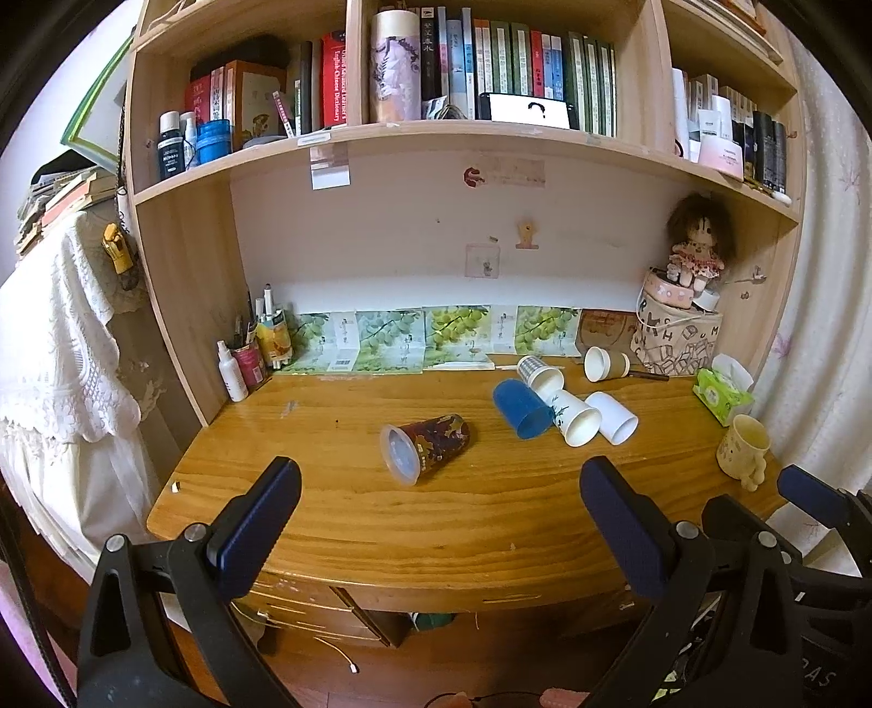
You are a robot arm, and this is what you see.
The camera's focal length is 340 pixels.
Question: With the camera turned upside down around its lens axis, which side of the white plastic cup at pixel (604, 365) would the white bottle at pixel (228, 367) be on, left or right?
Answer: right

Question: A curtain drawn sideways across the camera's view hides the white bottle at pixel (228, 367) sooner than the white paper cup at pixel (619, 423). Was it drawn from the right or left?
Answer: left

Question: Which way, left or right, should you tell someone standing in front of the camera and facing it to turn so the white paper cup at pixel (619, 423) is straight ahead?
Answer: left

